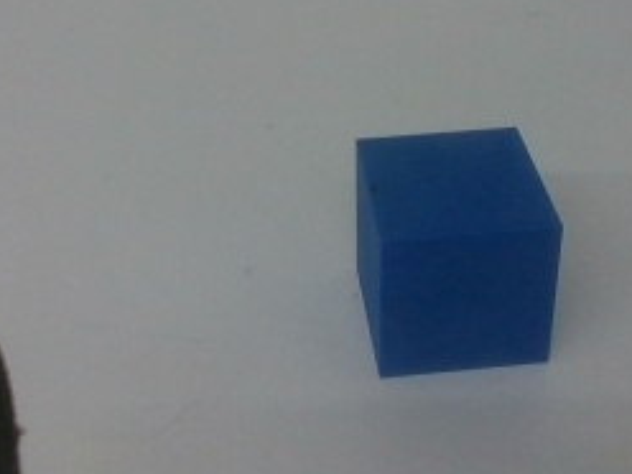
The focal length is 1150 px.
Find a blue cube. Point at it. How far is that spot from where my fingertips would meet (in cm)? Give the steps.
Where the fingertips would meet: pixel (376, 420), depth ~ 11.9 cm
Blue cube: pixel (459, 230), depth ~ 30.8 cm
Ahead = object depth - fingertip depth = 30.8 - 11.9 = 18.9 cm
Right of the fingertips ~ 2.9 cm
Down from the fingertips ~ -0.2 cm
Total distance = sqrt(ahead**2 + right**2 + down**2) = sqrt(18.9**2 + 2.9**2 + (-0.2)**2) = 19.1 cm
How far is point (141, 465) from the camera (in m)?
0.311
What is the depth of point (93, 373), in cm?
34.1
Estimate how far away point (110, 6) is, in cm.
55.5
